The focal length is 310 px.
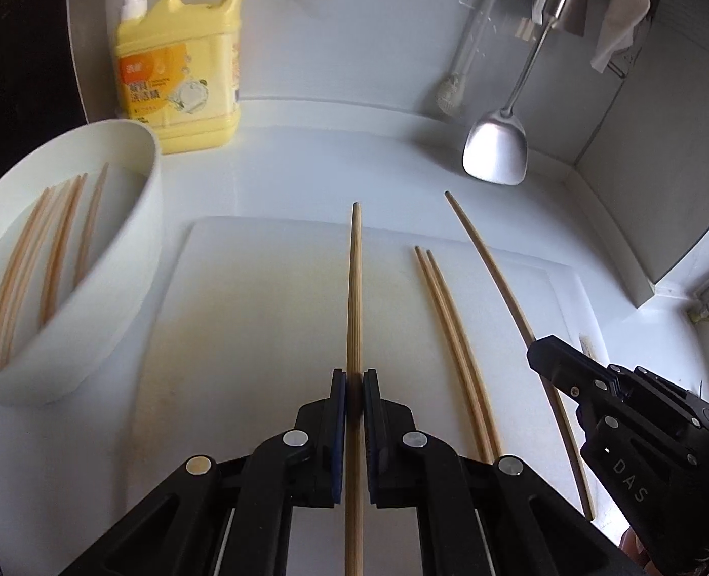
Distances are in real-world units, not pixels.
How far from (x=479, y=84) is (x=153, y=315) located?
1.473ft

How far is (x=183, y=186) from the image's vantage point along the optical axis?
0.896 ft

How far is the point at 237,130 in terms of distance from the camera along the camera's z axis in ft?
1.143

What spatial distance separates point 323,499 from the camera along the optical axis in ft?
0.207

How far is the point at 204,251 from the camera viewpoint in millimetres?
219

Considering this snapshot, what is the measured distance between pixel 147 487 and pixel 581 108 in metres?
0.668

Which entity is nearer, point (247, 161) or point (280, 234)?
point (280, 234)

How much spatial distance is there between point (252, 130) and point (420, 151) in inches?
8.79

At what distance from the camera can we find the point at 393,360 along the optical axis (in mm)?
194

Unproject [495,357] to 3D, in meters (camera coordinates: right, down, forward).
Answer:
(0.104, 0.050, 0.208)

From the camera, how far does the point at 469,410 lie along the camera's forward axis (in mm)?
179

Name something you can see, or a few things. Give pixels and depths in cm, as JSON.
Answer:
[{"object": "yellow dish-soap bottle", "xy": [182, 63], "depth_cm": 21.4}, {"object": "steel spatula", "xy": [496, 148], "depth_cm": 33.1}, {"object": "brush", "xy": [449, 98], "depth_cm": 33.7}, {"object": "white cutting board", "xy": [252, 285], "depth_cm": 20.9}, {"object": "white bowl", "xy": [116, 285], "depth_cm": 14.2}, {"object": "wooden chopstick", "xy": [355, 276], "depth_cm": 16.4}]

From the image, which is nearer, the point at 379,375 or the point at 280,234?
the point at 379,375

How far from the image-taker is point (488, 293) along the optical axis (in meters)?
0.242

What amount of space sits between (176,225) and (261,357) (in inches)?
6.08

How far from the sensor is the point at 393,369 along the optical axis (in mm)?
190

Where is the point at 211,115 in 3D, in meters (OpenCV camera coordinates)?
(-0.156, -0.191, 0.278)

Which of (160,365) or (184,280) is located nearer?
(160,365)
